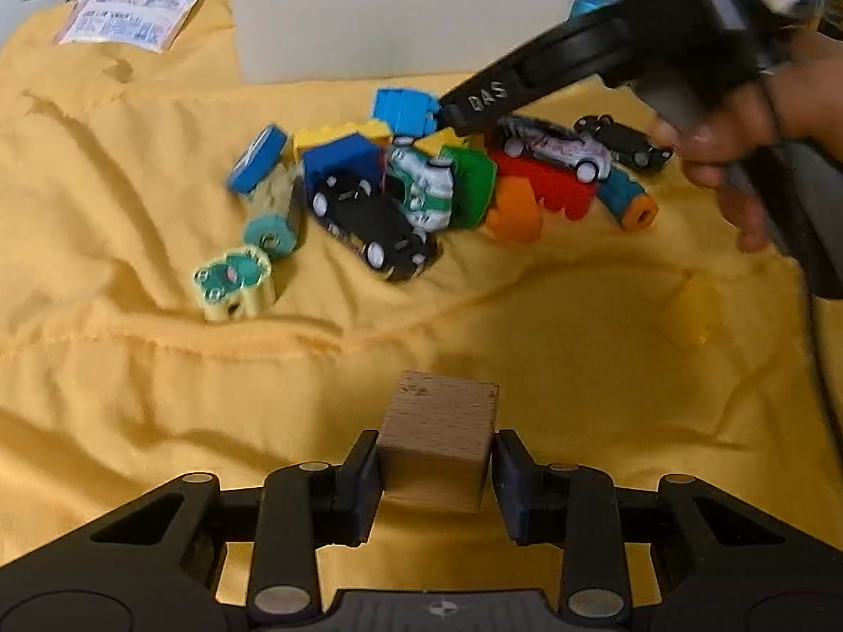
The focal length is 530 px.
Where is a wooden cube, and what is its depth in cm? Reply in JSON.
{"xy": [437, 441], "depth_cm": 13.0}
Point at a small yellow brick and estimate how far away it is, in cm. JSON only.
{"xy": [698, 310], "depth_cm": 21.5}
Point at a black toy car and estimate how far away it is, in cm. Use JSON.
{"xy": [371, 225], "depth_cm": 22.3}
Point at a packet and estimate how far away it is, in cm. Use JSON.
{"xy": [129, 18], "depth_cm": 35.1}
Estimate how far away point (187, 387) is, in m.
0.178
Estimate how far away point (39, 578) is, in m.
0.053
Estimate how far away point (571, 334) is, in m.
0.214
